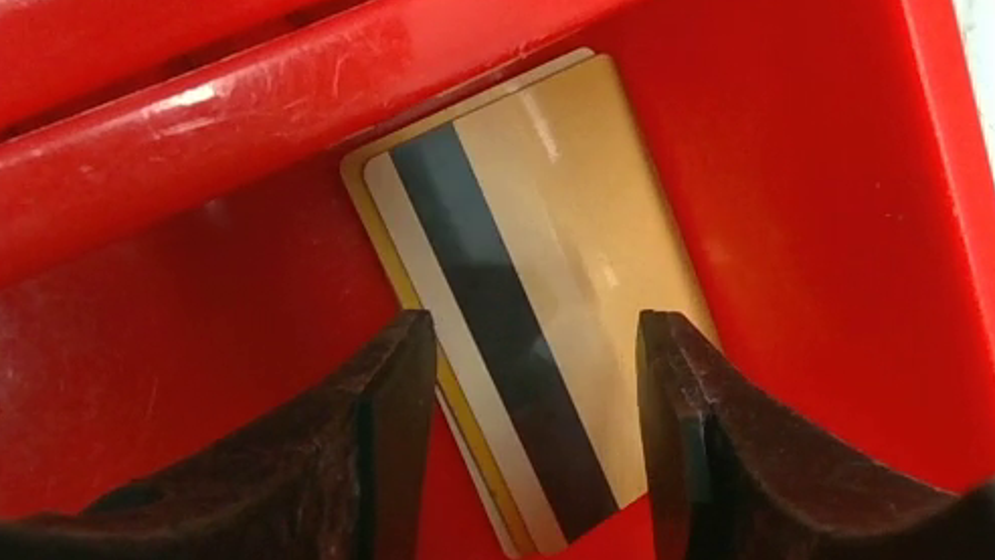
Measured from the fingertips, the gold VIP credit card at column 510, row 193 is 2.8 cm away.
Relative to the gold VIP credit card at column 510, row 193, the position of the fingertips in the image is lower.
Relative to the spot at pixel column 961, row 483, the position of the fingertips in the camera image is higher.
